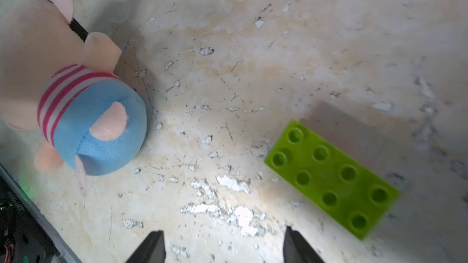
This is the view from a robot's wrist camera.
For the long lime green studded brick, the width is 3.0 centimetres.
The camera's distance to the long lime green studded brick comes out to 10.9 centimetres.
